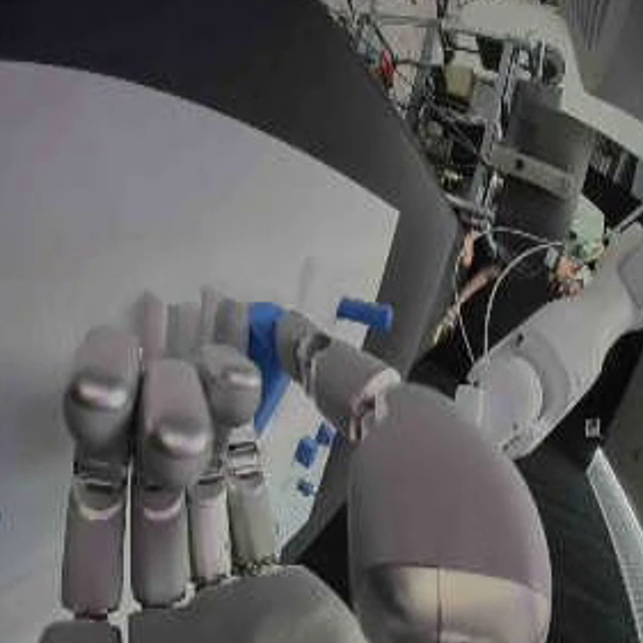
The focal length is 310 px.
Measured from the camera, the closer of pixel (x=358, y=165) and pixel (x=532, y=191) is pixel (x=358, y=165).
The camera depth at pixel (x=326, y=216) is 21.5 centimetres.
In terms of distance to the camera, between pixel (x=154, y=236) and pixel (x=300, y=248) the larger belongs to pixel (x=300, y=248).
The range from the camera to pixel (x=529, y=179) is 106.6 centimetres.
The range from the camera to pixel (x=262, y=312) is 15.1 centimetres.
distance from pixel (x=529, y=179) to pixel (x=262, y=312) is roughly 134.1 centimetres
